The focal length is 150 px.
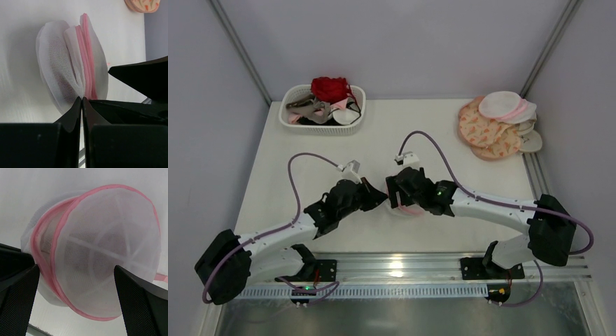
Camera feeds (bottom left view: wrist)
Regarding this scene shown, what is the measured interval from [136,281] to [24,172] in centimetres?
25.7

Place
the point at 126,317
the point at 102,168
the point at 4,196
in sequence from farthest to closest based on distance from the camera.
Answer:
the point at 4,196 > the point at 102,168 > the point at 126,317

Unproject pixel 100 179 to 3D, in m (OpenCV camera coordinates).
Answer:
(0.025, -0.116, 0.234)

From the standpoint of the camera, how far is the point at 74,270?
16.2cm

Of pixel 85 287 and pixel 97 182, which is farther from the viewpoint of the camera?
pixel 97 182

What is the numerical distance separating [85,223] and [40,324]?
0.213 metres

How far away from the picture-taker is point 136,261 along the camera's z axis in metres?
0.181

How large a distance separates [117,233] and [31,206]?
6.45 inches

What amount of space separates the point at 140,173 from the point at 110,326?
0.252 m

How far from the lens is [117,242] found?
6.82 inches

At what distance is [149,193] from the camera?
226 millimetres

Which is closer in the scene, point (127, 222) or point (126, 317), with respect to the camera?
point (126, 317)

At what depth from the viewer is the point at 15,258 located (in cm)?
13.2

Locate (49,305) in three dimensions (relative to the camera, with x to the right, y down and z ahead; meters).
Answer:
(-0.062, 0.097, 0.263)

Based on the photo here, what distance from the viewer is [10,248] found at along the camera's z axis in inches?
5.53

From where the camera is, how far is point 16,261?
133 millimetres

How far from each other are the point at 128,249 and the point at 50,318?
191 millimetres

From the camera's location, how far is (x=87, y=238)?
0.540 ft

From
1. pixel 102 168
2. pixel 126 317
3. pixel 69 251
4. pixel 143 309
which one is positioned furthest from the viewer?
pixel 102 168

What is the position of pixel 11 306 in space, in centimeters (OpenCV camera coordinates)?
(-4.5, 3.4, 8.9)

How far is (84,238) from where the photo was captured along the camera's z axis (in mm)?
164

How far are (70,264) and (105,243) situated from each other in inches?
1.85
